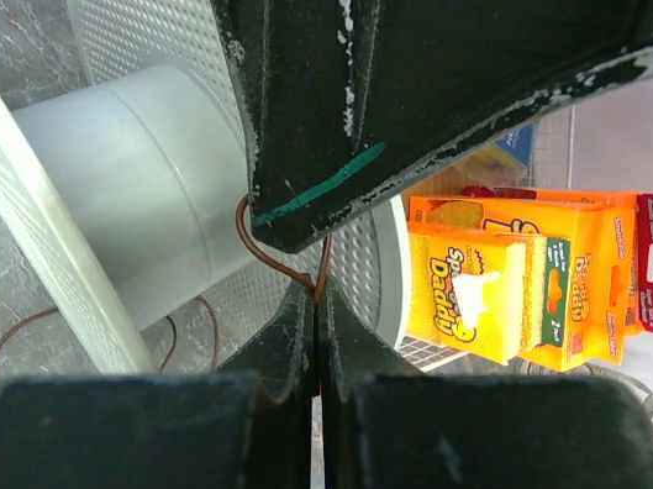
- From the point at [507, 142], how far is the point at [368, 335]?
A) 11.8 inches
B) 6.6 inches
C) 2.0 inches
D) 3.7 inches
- A) 11.8 inches
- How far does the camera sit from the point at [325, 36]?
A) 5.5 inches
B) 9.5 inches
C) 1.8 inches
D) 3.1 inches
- D) 3.1 inches
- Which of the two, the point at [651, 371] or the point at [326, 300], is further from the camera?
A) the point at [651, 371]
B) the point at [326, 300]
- A) the point at [651, 371]
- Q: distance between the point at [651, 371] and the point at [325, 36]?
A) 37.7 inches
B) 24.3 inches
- B) 24.3 inches
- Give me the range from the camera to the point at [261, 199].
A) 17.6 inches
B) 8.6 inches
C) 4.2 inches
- C) 4.2 inches
